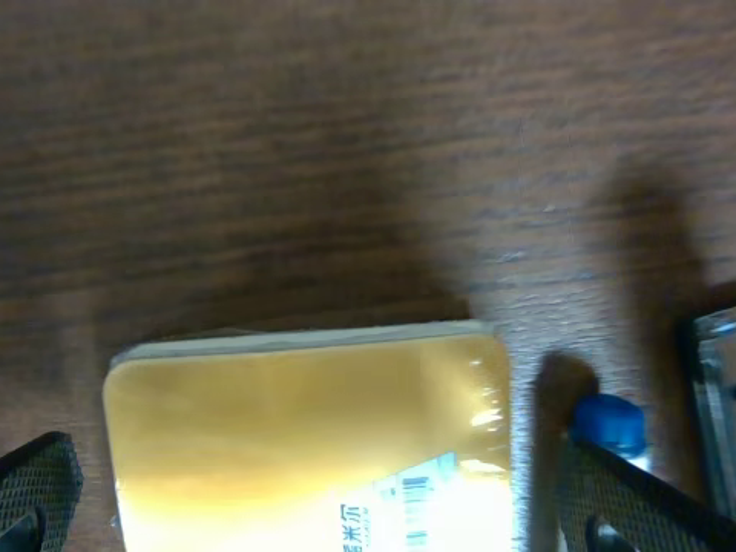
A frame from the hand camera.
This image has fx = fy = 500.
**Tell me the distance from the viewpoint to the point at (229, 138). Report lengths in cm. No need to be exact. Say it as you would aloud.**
Ten centimetres

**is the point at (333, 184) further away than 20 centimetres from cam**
Nope

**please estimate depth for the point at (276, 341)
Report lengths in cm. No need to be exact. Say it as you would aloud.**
Ten centimetres

